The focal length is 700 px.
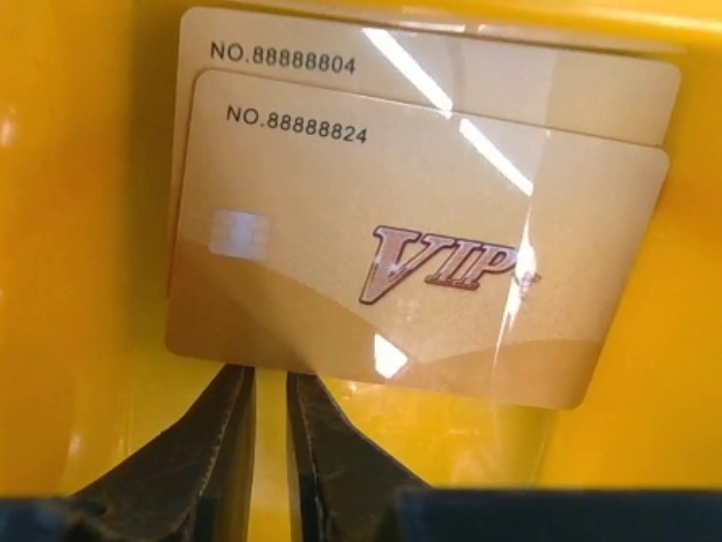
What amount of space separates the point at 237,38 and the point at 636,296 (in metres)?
0.086

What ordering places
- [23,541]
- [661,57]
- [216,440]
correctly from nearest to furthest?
[23,541], [216,440], [661,57]

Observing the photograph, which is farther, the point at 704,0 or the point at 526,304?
the point at 526,304

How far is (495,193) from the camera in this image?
12.3 centimetres

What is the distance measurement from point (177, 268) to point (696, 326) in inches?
3.52

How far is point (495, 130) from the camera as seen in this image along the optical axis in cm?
11.9

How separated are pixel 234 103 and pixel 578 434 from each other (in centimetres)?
9.8

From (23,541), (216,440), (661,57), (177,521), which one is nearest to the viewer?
(23,541)

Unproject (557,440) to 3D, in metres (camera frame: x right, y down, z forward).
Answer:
(0.043, 0.038, 0.159)

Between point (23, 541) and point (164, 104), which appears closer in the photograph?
point (23, 541)

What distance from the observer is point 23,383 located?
0.102 m

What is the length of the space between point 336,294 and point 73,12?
63mm

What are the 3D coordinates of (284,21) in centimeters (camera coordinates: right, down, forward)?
(-1.2, -3.9, 11.1)

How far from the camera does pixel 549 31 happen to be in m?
0.113

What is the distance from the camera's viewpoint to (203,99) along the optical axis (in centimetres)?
11.5

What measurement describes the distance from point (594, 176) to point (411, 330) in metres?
0.041

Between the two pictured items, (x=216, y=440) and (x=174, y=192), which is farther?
(x=174, y=192)

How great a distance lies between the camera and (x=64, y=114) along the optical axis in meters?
0.103

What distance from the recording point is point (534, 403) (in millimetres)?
139

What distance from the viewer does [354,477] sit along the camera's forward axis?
0.277 ft

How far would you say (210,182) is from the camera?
0.393ft

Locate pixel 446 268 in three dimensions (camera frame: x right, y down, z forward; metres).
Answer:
(0.015, 0.000, 0.128)
